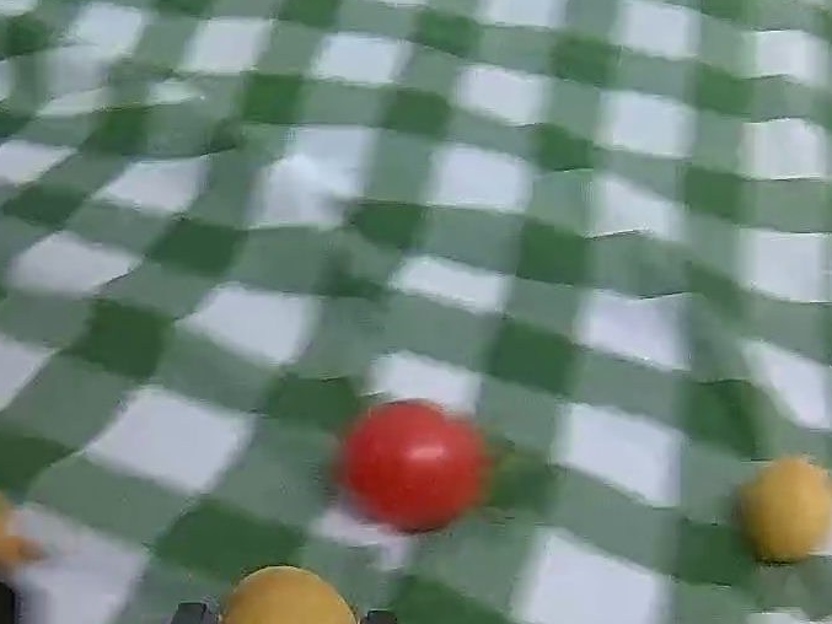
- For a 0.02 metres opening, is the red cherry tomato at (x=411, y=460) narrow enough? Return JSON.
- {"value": false}
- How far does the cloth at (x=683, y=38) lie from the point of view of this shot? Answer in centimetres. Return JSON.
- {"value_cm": 35.4}
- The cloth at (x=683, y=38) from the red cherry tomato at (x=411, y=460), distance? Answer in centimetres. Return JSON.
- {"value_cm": 27.5}
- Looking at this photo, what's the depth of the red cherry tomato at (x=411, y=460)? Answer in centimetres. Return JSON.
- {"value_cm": 20.1}
